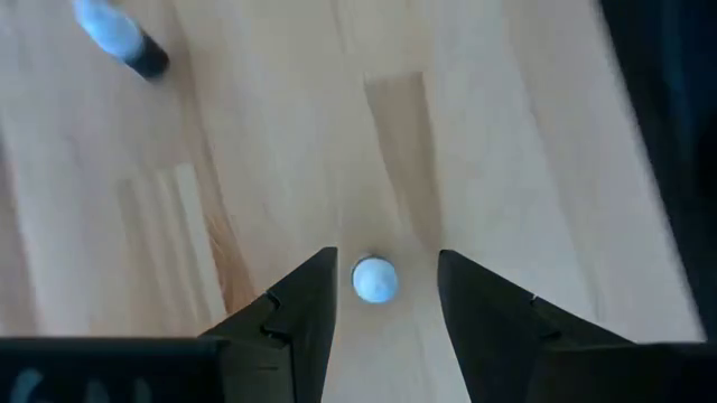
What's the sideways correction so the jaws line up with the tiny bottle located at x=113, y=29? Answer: My estimate is 11.6cm to the left.
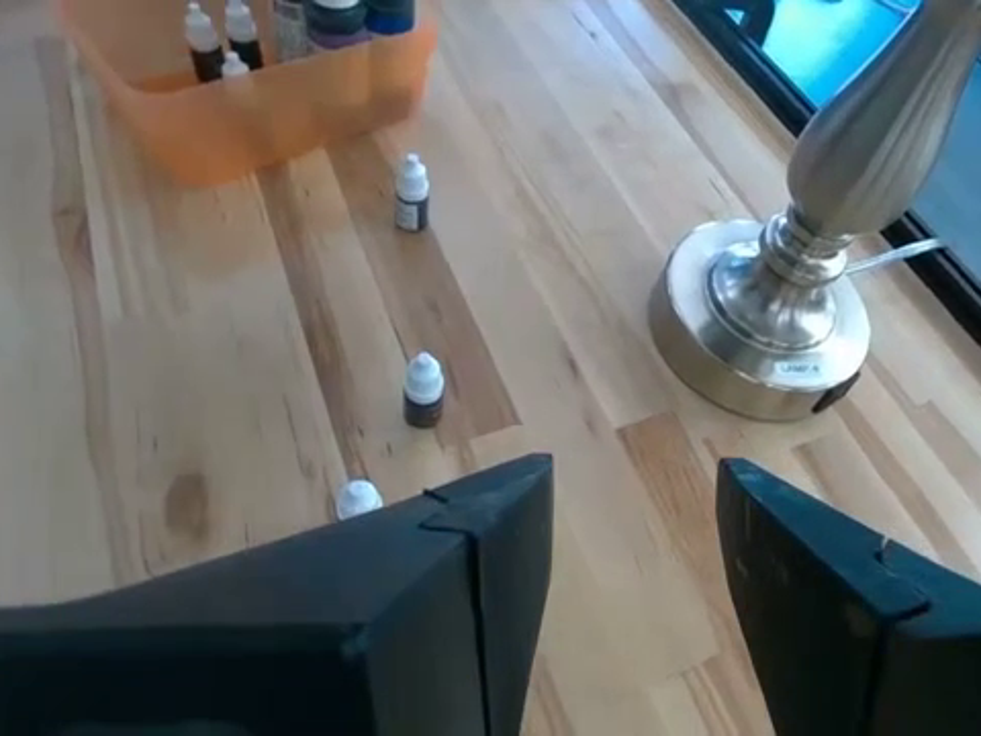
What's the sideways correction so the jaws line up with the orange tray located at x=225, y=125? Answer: My estimate is 20.7cm to the left.
